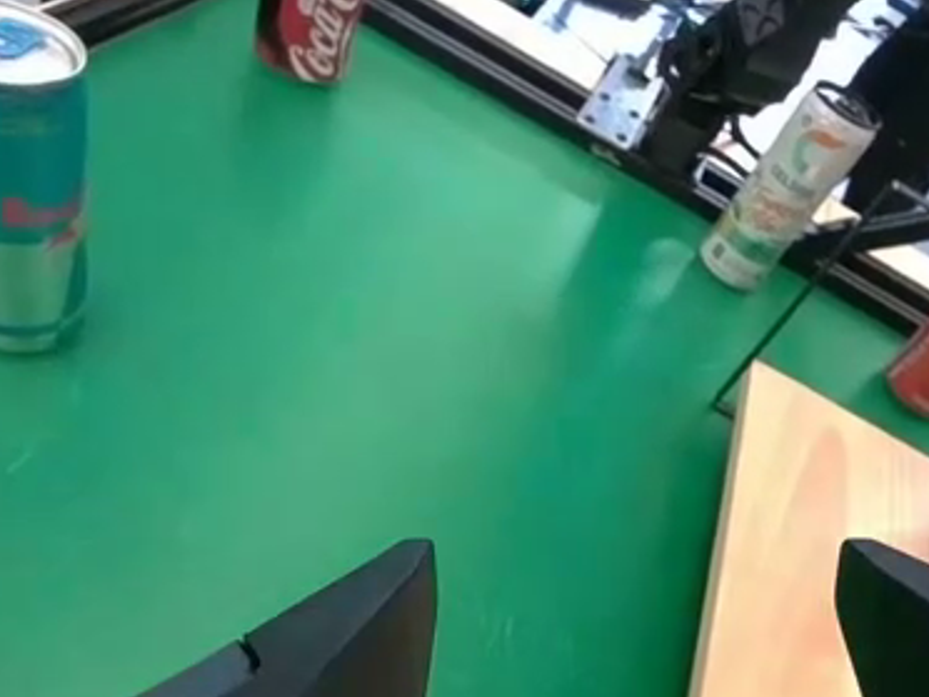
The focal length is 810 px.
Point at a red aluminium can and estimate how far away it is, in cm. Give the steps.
Pixel: (298, 31)
Edge pixels: (258, 31), (353, 31)
Size in the image = 353 - 258 = 95 px
Actual size ≈ 6.8 cm
Depth = focal length × actual size / size in the image = 810 × 6.8 / 95 = 58.0 cm
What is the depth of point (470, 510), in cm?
40.6
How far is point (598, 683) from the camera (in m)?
0.374
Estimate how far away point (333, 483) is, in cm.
38.2
